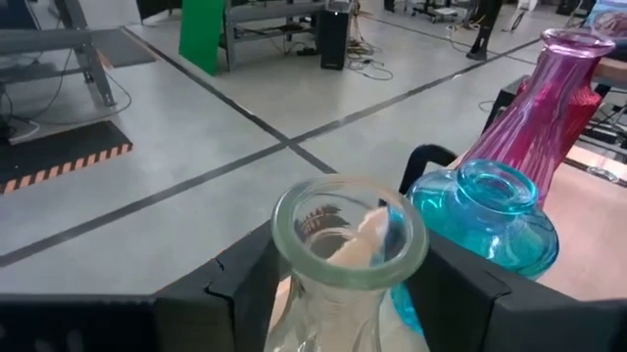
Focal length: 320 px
If the gripper moved left, as seen from its wrist camera, would that carry it toward the pink vase @ (527,140)? Answer: no
Sweeping left in the camera image, does the gripper travel toward or away from the pink vase @ (527,140)? Answer: away from
In top-left-origin pixel coordinates, is the y of the small blue vase @ (473,200) minus the y of the pink vase @ (527,140) positive or negative? Answer: positive
